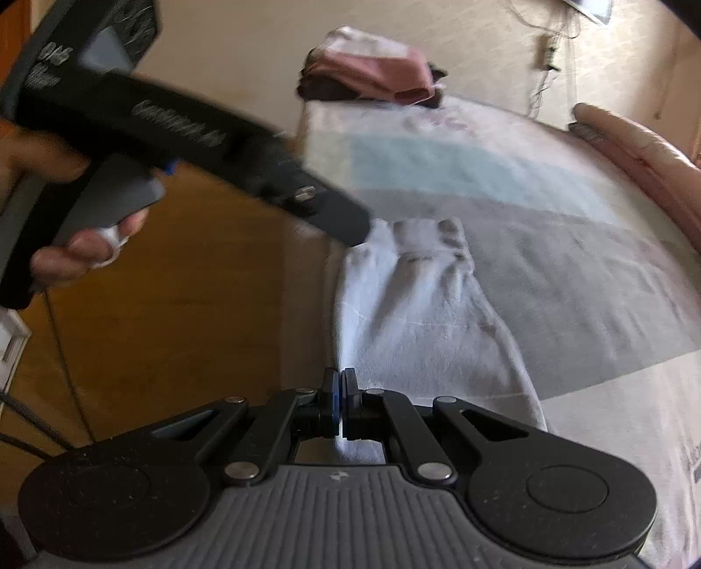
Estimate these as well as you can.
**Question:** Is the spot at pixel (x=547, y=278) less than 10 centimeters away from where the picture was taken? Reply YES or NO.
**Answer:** NO.

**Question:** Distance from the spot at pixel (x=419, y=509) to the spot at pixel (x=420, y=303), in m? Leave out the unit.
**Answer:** 0.177

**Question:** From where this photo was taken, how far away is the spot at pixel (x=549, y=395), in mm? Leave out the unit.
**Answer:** 175

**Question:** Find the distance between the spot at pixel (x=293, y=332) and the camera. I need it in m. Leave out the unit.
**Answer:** 0.202

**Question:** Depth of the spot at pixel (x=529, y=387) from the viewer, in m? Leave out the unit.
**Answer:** 0.175

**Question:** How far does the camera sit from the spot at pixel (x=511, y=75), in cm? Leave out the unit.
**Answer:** 113.1

